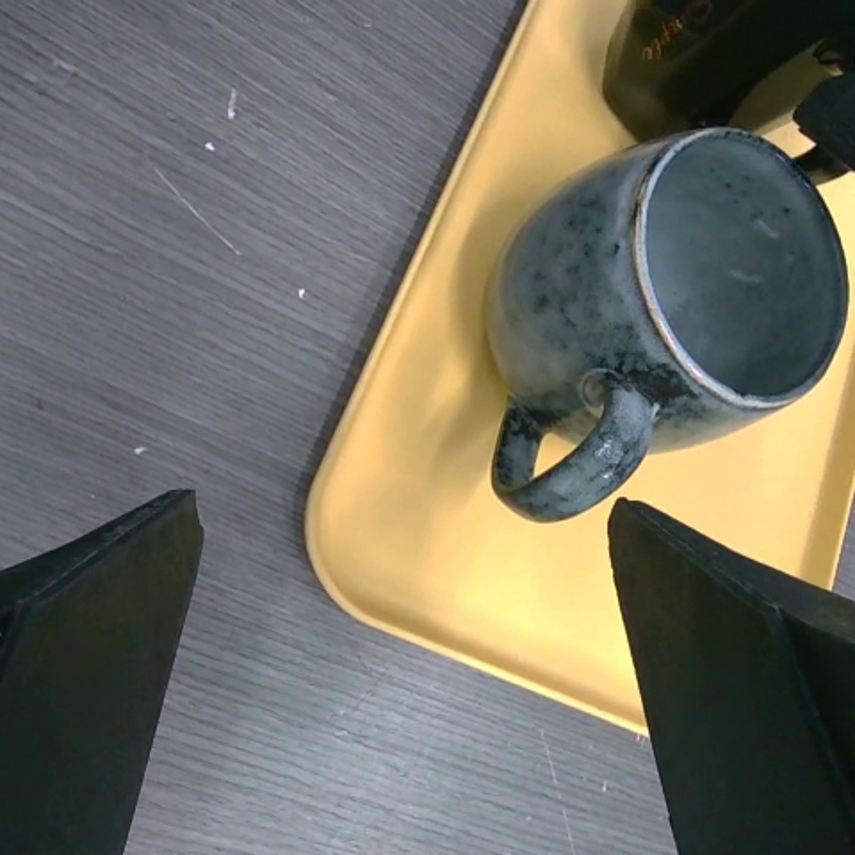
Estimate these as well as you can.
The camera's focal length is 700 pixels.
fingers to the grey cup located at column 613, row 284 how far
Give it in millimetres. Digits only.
83
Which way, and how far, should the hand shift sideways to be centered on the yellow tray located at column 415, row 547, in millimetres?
3 to the right
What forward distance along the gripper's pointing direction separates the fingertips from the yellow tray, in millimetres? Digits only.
38
